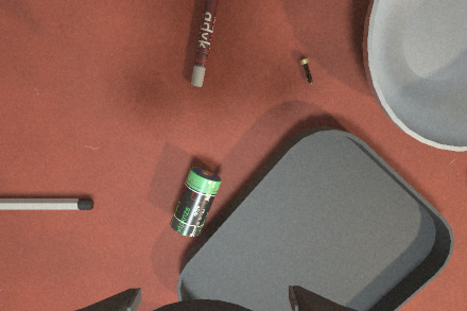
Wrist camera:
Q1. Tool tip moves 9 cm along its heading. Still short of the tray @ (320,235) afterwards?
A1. Yep

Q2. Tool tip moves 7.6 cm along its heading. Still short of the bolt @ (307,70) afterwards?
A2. Yep

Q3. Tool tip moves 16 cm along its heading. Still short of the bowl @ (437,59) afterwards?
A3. Nope

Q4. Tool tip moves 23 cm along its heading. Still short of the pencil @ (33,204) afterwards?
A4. Nope

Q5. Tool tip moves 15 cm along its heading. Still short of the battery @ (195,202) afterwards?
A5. Nope

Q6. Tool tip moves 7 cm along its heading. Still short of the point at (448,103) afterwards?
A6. Yep

